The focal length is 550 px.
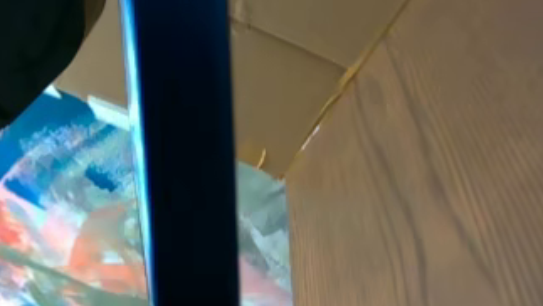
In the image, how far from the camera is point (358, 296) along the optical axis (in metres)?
0.561

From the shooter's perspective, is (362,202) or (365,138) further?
(365,138)

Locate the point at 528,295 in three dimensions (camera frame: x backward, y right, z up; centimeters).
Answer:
(-38.9, 16.6, -9.4)

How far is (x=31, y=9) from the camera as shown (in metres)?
0.196

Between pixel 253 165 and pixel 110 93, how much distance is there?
254 mm

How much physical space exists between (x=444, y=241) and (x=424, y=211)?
4.8cm

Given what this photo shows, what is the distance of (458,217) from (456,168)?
0.050 metres

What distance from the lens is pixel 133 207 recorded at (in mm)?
946

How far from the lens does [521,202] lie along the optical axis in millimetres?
431

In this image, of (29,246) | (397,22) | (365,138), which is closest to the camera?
(365,138)

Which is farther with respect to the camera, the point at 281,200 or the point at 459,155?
the point at 281,200

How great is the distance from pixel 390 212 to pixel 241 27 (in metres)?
0.332

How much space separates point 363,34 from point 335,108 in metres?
0.111

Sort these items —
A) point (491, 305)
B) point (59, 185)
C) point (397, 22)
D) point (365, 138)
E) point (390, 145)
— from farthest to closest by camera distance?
point (59, 185) → point (397, 22) → point (365, 138) → point (390, 145) → point (491, 305)

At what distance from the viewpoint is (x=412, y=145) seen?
1.950ft

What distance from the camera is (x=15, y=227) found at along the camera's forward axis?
3.177ft

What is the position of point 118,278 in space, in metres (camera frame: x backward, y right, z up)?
(-1.058, -0.308, -0.253)

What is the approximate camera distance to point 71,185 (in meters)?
0.915

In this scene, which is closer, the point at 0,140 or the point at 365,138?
the point at 365,138

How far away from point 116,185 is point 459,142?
0.586 metres

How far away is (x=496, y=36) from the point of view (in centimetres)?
54.6

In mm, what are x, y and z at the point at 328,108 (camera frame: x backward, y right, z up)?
(-831, 78, 64)

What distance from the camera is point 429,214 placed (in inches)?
20.45
